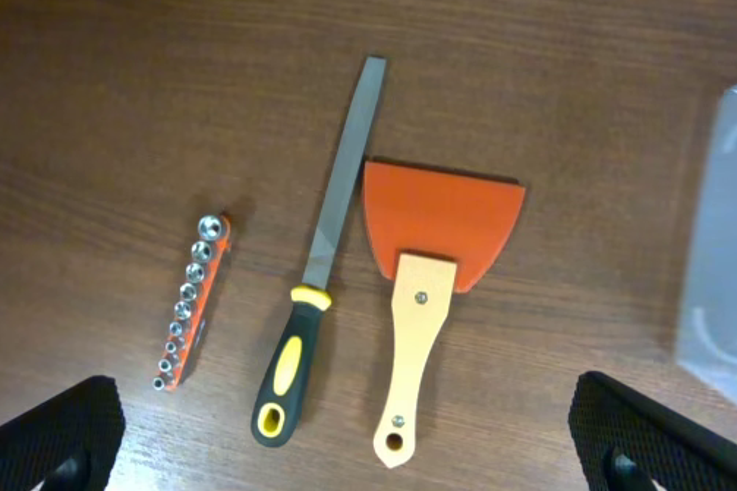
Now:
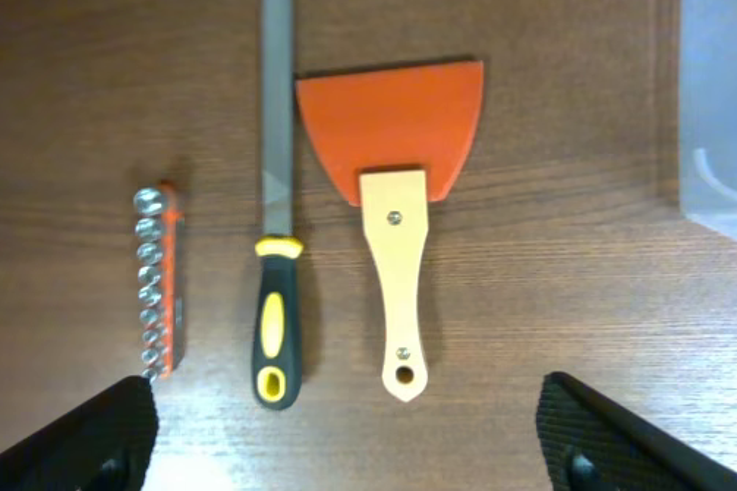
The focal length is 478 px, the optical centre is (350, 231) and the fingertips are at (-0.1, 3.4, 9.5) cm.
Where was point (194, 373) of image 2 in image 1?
[196, 392]
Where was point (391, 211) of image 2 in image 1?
[419, 291]
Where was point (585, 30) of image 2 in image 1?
[613, 184]
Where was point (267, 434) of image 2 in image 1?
[247, 469]
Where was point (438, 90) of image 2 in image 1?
[483, 200]
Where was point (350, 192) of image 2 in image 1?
[388, 266]
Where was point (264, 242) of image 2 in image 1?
[300, 289]
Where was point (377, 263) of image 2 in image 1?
[395, 333]
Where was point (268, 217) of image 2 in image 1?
[309, 269]
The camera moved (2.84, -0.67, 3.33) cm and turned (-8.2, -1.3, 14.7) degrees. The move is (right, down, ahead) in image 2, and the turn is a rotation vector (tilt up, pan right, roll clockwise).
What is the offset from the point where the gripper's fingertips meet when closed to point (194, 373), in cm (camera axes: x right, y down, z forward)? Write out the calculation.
In image 1: (196, 392)
Lens distortion: small
Corrected for the turn = (196, 392) rotated by (8.2, 1.3, -14.7) degrees = (249, 349)
Shift in x = 249 - 194 = 55 px
Pixels from centre = 249 - 350 = -101 px
Depth = (focal length × move right - pixels from centre × move ahead) / shift = (478 × 2.84 - (-101) × 3.33) / 55 = (1357.52 - (-336.33)) / 55 = 1693.85 / 55 = 30.8 cm
Right of the camera = (x - centre x) × depth / focal length = (194 - 350) × 30.8 / 478 = -10.1 cm
Down from the camera = (y - centre y) × depth / focal length = (373 - 231) × 30.8 / 478 = 9.1 cm
Offset = (right, down, depth) - fingertips = (-10.1, 9.1, 30.8) - (-0.1, 3.4, 9.5) = (-10.0, 5.7, 21.3) cm
Between the fingers? no
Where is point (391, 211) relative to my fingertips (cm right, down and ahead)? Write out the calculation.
In image 1: (419, 291)
Lens distortion: small
Corrected for the turn = (419, 291) rotated by (8.2, 1.3, -14.7) degrees = (434, 202)
Shift in x = 434 - 391 = 43 px
Pixels from centre = 434 - 350 = 84 px
Depth = (focal length × move right - pixels from centre × move ahead) / shift = (478 × 2.84 - 84 × 3.33) / 43 = (1357.52 - 279.72) / 43 = 1077.8 / 43 = 25.1 cm
Right of the camera = (x - centre x) × depth / focal length = (391 - 350) × 25.1 / 478 = 2.2 cm
Down from the camera = (y - centre y) × depth / focal length = (211 - 231) × 25.1 / 478 = -1.1 cm
Offset = (right, down, depth) - fingertips = (2.2, -1.1, 25.1) - (-0.1, 3.4, 9.5) = (2.3, -4.5, 15.6) cm
Between the fingers? no
